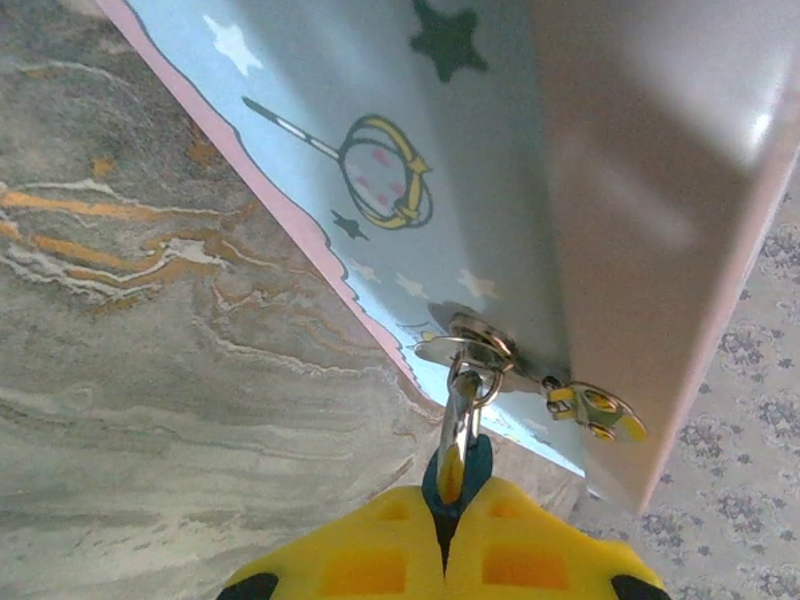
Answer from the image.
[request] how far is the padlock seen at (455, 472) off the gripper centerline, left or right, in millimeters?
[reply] 3 right
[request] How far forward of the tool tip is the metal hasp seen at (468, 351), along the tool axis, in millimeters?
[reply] 17
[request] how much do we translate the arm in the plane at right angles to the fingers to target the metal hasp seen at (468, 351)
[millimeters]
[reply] 6 right, 24 up
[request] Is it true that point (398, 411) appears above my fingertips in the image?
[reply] yes
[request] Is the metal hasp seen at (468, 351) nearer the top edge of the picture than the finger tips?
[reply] yes
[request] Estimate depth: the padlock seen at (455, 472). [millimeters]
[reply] 87
